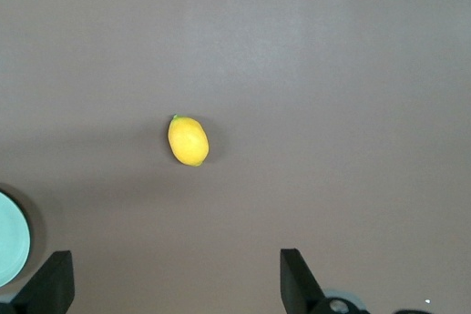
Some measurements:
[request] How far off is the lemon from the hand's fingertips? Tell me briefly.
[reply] My estimate: 16.0 inches.
